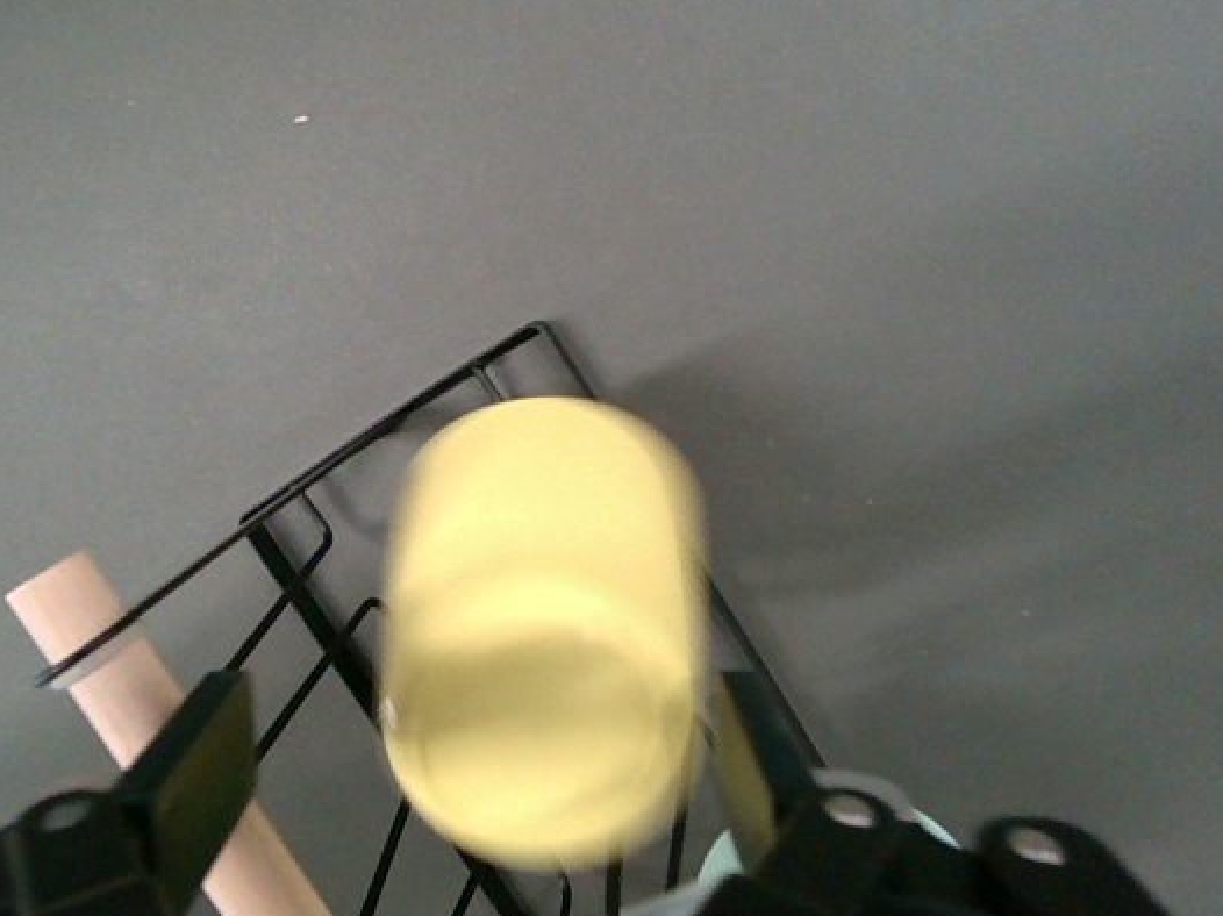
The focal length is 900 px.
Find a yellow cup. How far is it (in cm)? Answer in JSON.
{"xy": [542, 659], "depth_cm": 16.2}
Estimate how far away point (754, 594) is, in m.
0.311
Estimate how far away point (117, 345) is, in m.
0.326
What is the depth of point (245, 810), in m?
0.149
